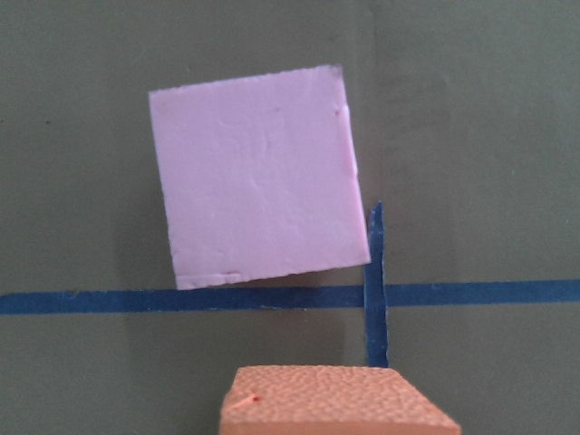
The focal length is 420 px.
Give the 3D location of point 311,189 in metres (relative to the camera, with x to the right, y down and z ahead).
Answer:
(0.006, -0.009, 0.122)

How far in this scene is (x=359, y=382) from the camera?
0.131 m

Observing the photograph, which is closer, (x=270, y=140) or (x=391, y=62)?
(x=270, y=140)

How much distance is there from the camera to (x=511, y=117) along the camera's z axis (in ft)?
0.600

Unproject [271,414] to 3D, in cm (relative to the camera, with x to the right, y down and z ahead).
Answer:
(-0.5, 4.9, 10.5)

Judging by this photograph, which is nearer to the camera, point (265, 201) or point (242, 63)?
point (265, 201)

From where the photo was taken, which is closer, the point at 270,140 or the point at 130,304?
the point at 270,140

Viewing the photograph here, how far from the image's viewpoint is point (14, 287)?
184 millimetres

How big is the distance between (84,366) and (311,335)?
9.9 cm

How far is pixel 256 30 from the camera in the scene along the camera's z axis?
184 millimetres

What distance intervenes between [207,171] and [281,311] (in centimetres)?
8.1

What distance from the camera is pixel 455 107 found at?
18.3 centimetres

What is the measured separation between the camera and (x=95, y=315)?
182 millimetres

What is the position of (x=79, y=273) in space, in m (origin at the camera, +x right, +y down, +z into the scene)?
(-0.092, 0.024, 0.183)

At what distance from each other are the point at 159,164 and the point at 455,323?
137 millimetres

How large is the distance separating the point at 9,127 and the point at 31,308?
0.264 feet

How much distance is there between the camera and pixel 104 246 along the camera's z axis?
183 millimetres

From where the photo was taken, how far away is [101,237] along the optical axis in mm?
183

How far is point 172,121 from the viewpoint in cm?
12.5

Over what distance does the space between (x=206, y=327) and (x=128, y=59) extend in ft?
0.401

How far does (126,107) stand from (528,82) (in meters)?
0.176
